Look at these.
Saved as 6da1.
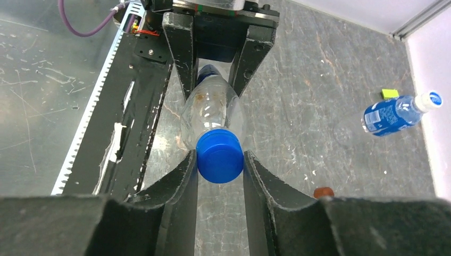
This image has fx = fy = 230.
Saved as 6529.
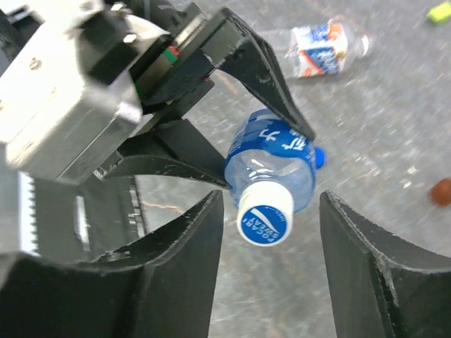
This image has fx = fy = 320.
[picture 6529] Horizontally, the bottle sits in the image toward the right.
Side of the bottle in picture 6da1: right.
